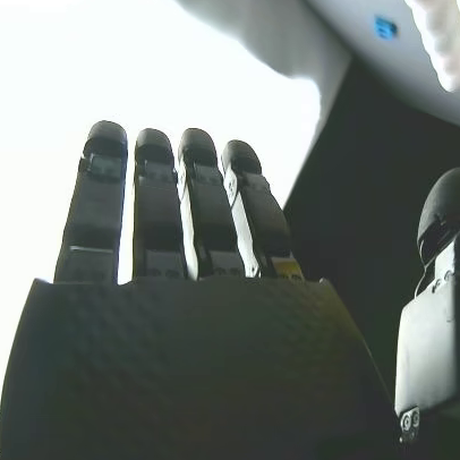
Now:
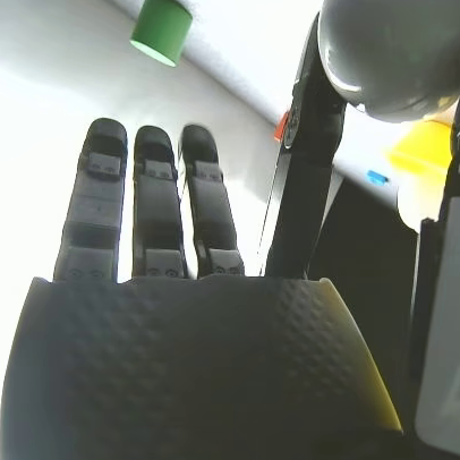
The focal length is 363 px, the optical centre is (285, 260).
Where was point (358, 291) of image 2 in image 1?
[368, 182]
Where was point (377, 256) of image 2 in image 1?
[388, 146]
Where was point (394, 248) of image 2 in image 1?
[406, 137]
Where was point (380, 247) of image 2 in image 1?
[390, 137]
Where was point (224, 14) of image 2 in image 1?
out of view
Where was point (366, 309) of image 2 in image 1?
[376, 200]
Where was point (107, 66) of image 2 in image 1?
out of view
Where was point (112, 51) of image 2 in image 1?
out of view
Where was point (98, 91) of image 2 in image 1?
out of view
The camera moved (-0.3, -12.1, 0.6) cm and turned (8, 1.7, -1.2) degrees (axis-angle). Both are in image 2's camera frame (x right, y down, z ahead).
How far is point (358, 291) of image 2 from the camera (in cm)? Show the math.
Same point in image 1: (368, 182)
Lens distortion: small
With the camera's turn undone = (368, 182) rotated by (-8, -1.7, 1.2) degrees = (356, 236)
Disparity in y = 236 - 291 = -55 px
Pixels from centre = 236 - 260 = -24 px
Depth = (focal length * move down - pixels from centre * move ahead) / disparity = (363 * (-12.1) - (-24) * 0.6) / (-55) = (-4392.3 - (-14.4)) / (-55) = -4377.9 / (-55) = 79.6 cm
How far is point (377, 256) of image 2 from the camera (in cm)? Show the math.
Same point in image 1: (388, 146)
Lens distortion: small
With the camera's turn undone = (388, 146) rotated by (-8, -1.7, 1.2) degrees = (375, 202)
Disparity in y = 202 - 256 = -54 px
Pixels from centre = 202 - 260 = -58 px
Depth = (focal length * move down - pixels from centre * move ahead) / disparity = (363 * (-12.1) - (-58) * 0.6) / (-54) = (-4392.3 - (-34.8)) / (-54) = -4357.5 / (-54) = 80.7 cm
